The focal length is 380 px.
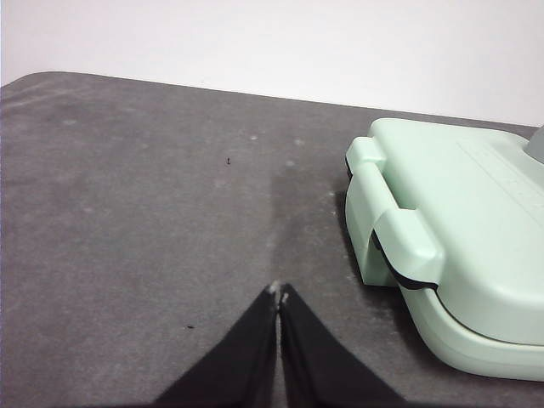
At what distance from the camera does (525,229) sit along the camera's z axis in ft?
0.77

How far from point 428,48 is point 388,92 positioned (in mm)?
94

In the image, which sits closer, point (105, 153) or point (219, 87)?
point (105, 153)

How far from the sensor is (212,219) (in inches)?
13.85

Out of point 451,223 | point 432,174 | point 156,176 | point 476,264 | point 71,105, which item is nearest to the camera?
point 476,264

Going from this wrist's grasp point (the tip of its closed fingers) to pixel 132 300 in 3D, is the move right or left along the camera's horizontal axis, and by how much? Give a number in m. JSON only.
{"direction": "left", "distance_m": 0.100}

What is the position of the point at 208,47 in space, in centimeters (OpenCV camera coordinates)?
(-11.7, -26.4, 65.0)

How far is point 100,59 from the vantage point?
2.142ft

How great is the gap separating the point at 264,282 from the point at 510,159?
0.23 meters

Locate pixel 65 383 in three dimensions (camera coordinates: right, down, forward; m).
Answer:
(-0.114, 0.097, 0.209)

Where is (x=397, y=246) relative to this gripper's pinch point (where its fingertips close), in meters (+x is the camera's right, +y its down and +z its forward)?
(0.071, -0.004, 0.111)

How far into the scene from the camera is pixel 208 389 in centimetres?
7.0

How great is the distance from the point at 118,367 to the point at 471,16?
71.4 centimetres

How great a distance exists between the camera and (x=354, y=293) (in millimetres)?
295

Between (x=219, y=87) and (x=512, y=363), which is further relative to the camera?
(x=219, y=87)

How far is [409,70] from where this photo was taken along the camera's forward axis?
687mm

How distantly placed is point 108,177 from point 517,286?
35.7 centimetres

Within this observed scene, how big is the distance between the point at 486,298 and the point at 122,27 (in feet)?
2.14

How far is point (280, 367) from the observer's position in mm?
237

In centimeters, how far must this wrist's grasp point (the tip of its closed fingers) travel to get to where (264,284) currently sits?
17.1

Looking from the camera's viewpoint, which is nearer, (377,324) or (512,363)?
(512,363)

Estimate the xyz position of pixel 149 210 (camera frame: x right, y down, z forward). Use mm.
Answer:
(-117, 5, 351)

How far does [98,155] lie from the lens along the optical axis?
1.395ft

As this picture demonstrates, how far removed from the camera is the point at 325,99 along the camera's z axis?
27.87 inches

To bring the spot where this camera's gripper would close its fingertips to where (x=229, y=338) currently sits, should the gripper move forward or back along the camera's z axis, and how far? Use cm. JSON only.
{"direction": "back", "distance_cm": 3.6}

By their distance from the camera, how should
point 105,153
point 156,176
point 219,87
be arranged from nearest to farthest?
point 156,176
point 105,153
point 219,87

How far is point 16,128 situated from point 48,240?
233 mm
